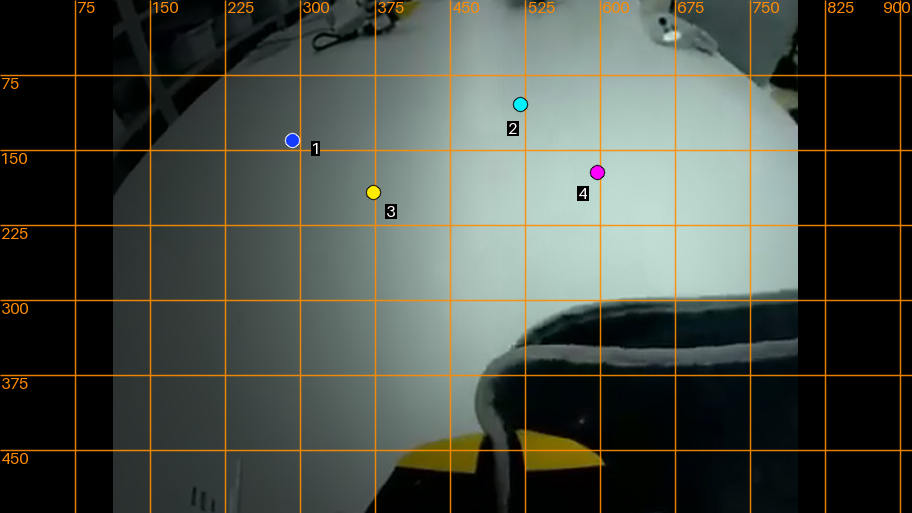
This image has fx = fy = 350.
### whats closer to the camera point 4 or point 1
Point 4, I think.

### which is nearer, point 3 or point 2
It looks like point 3 is nearer.

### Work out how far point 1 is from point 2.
It comes to 10.1 inches.

